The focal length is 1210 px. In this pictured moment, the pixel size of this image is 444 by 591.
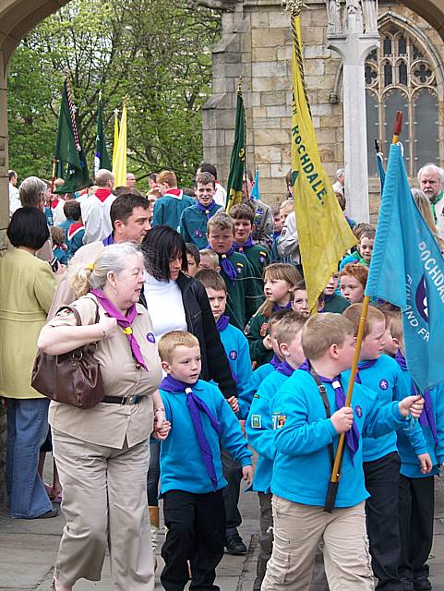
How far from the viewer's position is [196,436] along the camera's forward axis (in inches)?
245

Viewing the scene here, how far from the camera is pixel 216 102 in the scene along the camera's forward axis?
77.4 feet

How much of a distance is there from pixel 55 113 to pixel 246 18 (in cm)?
1286

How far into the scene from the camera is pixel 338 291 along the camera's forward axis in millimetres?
9367

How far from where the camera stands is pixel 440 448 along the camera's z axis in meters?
6.68

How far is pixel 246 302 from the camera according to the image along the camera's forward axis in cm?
952

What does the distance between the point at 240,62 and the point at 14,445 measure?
638 inches

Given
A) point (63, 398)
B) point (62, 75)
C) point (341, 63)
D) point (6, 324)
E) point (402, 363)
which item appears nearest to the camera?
point (63, 398)

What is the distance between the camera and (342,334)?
5.48 meters

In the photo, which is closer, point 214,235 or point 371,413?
point 371,413

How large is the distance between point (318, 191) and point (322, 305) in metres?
0.78

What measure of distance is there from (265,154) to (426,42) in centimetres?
404

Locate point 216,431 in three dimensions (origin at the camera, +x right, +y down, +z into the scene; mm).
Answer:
(-29, 709, 6320)

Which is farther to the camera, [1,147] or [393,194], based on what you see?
[1,147]

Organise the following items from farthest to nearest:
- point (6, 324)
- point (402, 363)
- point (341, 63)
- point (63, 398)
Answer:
1. point (341, 63)
2. point (6, 324)
3. point (402, 363)
4. point (63, 398)

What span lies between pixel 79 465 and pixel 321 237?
2.18m

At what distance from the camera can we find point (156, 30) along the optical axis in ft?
110

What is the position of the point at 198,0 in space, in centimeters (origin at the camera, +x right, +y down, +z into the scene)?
(-49, -596, 2455)

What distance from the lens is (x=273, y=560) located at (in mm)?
5508

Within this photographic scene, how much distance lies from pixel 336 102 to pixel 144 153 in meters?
13.0

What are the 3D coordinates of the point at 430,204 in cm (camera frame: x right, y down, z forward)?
(156, -68, 911)

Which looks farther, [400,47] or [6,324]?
[400,47]

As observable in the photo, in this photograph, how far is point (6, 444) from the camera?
8711 millimetres
